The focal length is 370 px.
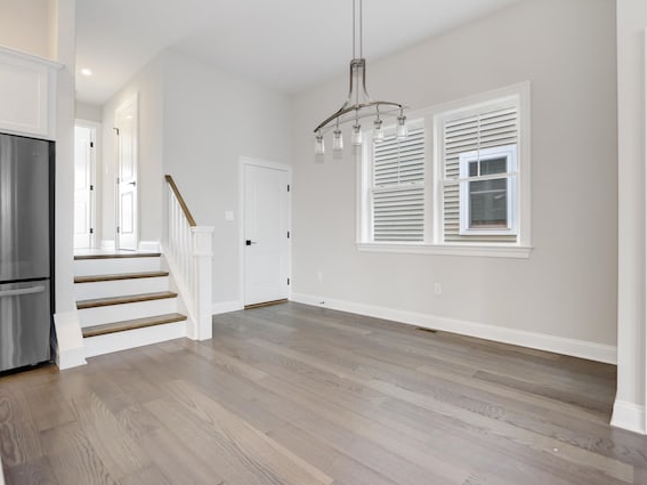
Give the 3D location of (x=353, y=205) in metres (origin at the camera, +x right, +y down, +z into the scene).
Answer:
(0.39, -0.48, 4.89)

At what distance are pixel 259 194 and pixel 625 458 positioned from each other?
15.0ft

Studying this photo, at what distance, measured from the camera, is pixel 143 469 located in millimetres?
1690

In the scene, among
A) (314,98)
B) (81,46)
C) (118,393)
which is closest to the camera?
(118,393)

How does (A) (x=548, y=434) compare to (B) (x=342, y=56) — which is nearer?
(A) (x=548, y=434)

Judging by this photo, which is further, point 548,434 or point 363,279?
point 363,279

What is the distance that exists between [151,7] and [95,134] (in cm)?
344

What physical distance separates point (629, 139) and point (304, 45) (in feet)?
10.9

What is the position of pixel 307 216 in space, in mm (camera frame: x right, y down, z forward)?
(-243, -391, 5488)

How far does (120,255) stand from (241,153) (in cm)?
207

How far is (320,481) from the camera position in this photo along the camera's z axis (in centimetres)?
163

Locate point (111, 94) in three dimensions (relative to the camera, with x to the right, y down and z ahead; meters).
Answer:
(-3.32, -2.32, 5.68)

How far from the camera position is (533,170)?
135 inches

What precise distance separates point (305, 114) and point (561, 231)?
12.3 ft

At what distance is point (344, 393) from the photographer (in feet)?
8.23

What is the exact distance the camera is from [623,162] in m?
2.11

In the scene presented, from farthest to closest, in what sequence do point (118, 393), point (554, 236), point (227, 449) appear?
point (554, 236) → point (118, 393) → point (227, 449)

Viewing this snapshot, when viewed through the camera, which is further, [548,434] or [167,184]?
[167,184]

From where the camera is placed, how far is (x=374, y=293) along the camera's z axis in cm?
467

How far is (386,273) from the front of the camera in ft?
14.9

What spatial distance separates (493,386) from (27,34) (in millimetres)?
4728

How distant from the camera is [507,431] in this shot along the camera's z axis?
2.05 metres

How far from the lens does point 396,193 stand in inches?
178
